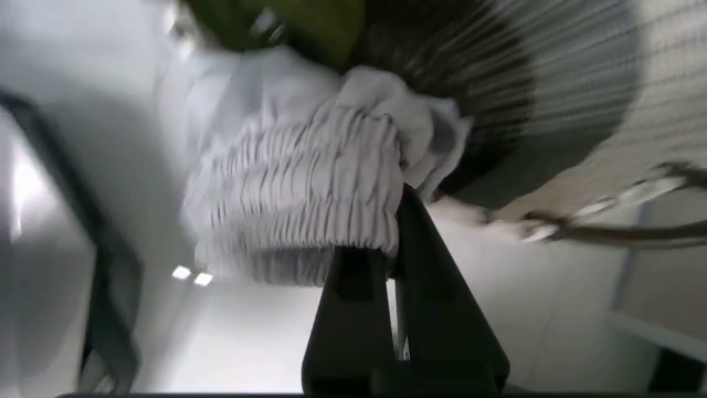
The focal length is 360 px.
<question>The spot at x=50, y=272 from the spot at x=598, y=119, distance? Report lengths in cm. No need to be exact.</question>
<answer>64</answer>
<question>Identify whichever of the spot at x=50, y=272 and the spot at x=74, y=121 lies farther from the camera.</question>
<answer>spot at x=74, y=121</answer>
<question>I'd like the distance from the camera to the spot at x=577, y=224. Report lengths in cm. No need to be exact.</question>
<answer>23</answer>
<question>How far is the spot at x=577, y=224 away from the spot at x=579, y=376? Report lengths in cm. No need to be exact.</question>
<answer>88</answer>
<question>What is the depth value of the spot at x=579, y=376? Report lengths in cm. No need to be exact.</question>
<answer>86</answer>
